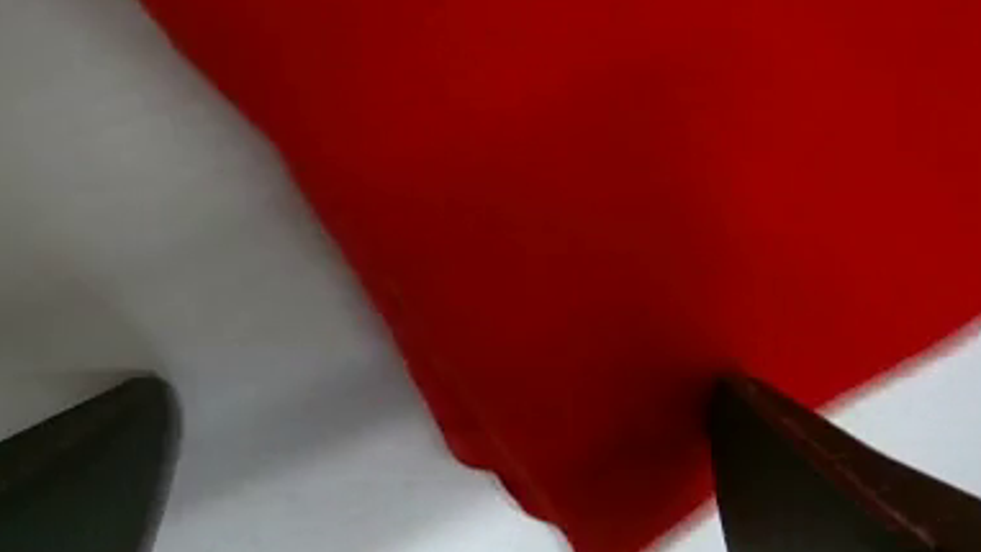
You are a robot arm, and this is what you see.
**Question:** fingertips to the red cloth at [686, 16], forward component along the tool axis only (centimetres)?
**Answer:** 4.1cm.

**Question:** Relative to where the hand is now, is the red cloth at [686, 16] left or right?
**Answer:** Right!

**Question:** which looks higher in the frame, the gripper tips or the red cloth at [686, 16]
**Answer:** The red cloth at [686, 16].

